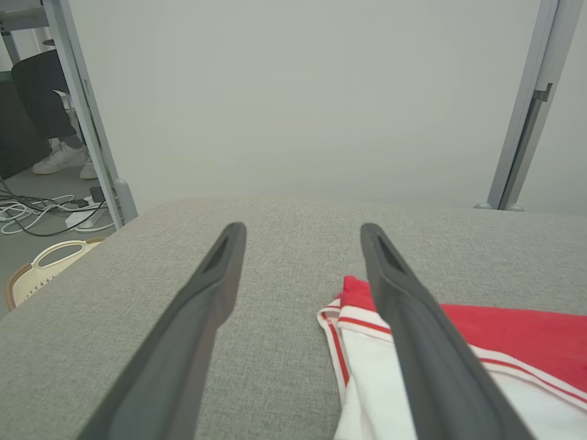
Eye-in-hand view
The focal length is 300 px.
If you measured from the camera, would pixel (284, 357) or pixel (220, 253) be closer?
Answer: pixel (220, 253)
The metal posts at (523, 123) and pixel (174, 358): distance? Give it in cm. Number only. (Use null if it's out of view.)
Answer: 75.6
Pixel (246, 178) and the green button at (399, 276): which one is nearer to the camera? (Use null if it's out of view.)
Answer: null
